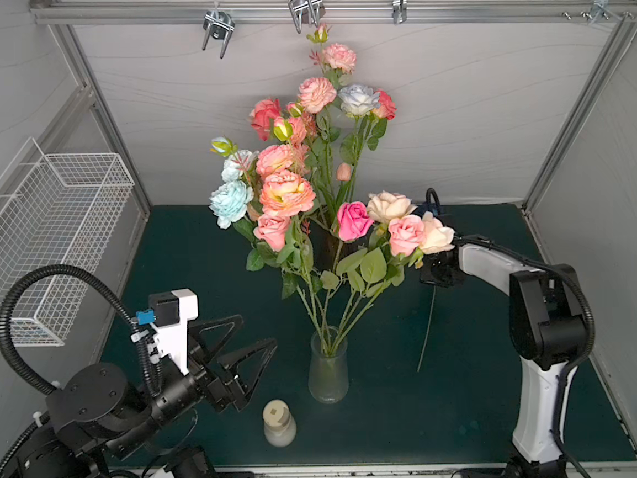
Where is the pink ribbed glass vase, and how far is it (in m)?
(336, 250), 0.637 m
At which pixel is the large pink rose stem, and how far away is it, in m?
(265, 111), 0.832 m
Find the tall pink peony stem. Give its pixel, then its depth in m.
(317, 96), 0.760 m
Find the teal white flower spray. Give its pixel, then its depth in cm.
(230, 203), 59.6 cm
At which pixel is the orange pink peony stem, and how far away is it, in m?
(285, 194), 0.559 m
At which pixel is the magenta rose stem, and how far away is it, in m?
(355, 220), 0.583 m
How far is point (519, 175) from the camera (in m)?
1.201
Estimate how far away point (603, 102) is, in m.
0.975
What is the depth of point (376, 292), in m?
0.675
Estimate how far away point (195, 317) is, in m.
0.467
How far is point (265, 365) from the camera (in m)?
0.494
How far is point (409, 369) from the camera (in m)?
0.914
